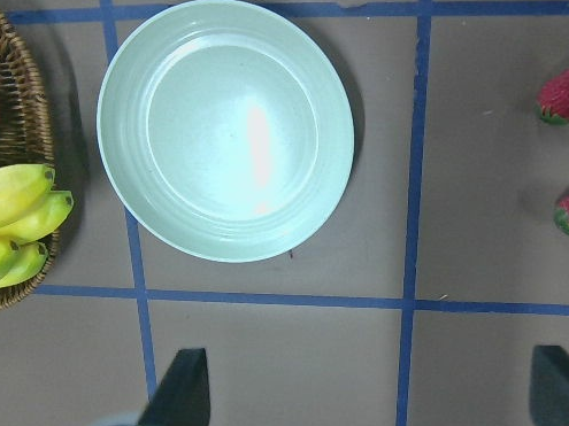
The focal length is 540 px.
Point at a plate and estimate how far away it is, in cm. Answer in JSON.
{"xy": [224, 124], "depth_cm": 41.8}
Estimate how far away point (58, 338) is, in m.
0.51
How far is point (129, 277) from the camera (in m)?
0.48
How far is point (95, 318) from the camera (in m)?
0.49
